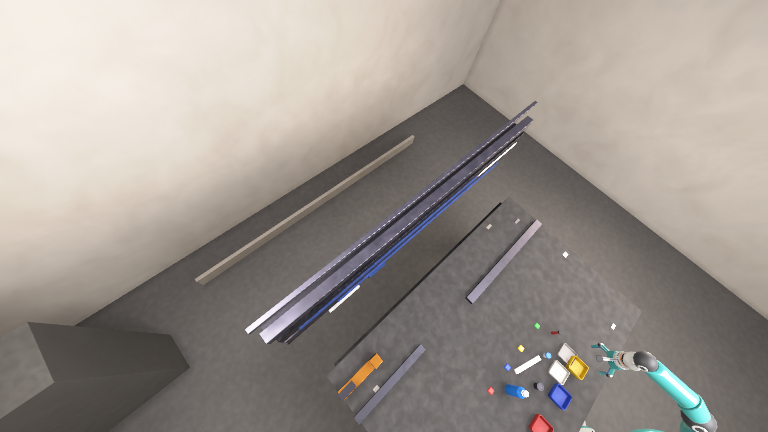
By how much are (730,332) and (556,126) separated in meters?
2.629

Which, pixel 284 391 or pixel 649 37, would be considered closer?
pixel 284 391

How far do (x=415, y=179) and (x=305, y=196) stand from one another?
117.6 cm

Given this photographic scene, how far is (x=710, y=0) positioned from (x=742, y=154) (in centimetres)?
124.5

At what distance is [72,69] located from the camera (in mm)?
1063

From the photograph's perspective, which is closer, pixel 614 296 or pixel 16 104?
pixel 16 104

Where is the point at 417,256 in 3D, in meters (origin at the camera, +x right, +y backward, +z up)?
(0.319, -2.599, -0.385)

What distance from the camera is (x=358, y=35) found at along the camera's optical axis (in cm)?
191.6

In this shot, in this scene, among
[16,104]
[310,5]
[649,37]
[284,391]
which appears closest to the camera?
[16,104]

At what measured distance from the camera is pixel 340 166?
2939 mm

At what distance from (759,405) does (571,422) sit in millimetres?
2547

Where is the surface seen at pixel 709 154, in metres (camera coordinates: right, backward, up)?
(2.855, -2.397, 0.539)

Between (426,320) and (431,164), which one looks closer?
(426,320)

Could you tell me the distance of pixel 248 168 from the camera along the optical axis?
6.896 feet

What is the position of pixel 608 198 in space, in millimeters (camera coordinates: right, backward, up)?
(2646, -3220, 206)

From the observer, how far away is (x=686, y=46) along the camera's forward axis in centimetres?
214.3

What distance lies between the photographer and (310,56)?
1768 mm

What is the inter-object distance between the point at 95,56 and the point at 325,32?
1.130 metres

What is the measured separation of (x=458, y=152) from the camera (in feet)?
10.626

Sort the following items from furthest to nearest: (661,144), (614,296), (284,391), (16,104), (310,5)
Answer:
(661,144)
(284,391)
(614,296)
(310,5)
(16,104)

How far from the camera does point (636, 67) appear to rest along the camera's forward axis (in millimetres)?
2421

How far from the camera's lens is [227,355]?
6.756 feet

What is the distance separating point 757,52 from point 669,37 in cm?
51.4
